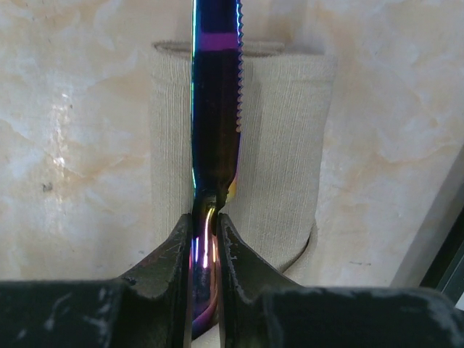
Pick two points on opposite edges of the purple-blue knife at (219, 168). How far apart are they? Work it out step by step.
Actual size ≈ 2.0 cm
Edge pixels: (193, 168), (237, 168)
Apparent size = 237 - 193 = 44 px
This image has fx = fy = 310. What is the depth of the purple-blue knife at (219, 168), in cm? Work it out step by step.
Distance from the camera = focal length × actual size / apparent size = 310 × 2.0 / 44 = 14.1 cm
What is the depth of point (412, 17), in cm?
14.3
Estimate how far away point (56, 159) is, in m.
0.175
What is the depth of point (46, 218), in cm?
18.6
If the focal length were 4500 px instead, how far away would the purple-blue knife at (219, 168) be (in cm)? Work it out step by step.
Distance from the camera = focal length × actual size / apparent size = 4500 × 2.0 / 44 = 204.5 cm
